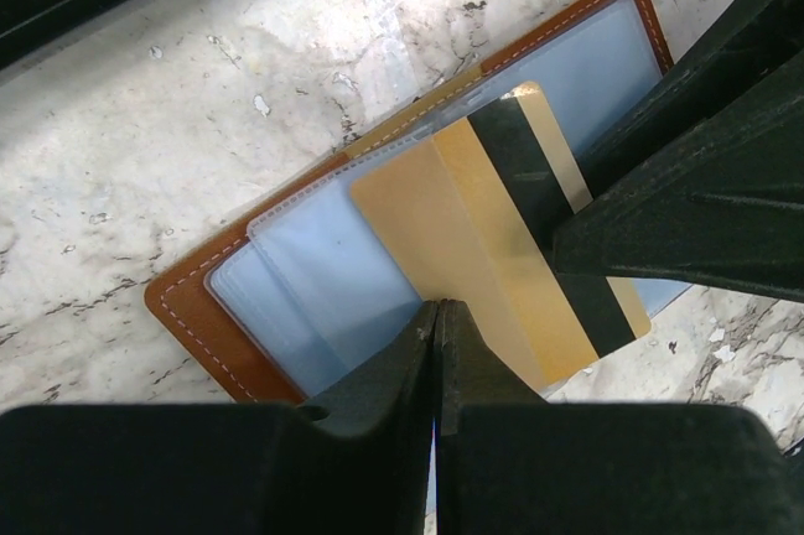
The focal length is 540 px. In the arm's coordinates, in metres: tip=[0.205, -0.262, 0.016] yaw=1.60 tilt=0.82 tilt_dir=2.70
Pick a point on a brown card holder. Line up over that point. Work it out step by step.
Brown card holder: pixel (185, 306)
Going straight down, the gripper lands at: (428, 304)
Gap right in the picture ≈ -0.063 m
Gap up in the picture ≈ 0.008 m
Picture right, in the arm's axes = (cos(yaw), sin(yaw)) = (cos(1.60), sin(1.60)) = (-0.029, 1.000)
Picture up, in the arm's axes = (-sin(yaw), cos(yaw)) = (-1.000, -0.029)
Move = gap right × picture right + gap up × picture up = -0.063 × (-0.029, 1.000) + 0.008 × (-1.000, -0.029) = (-0.006, -0.063) m
Goal = tip + move = (0.205, -0.262) + (-0.006, -0.063) = (0.199, -0.325) m
Distance to move = √((-0.006)² + (-0.063)²) = 0.063 m
Lined up before moving (within 0.02 m)? 0.063 ≥ 0.02, so no
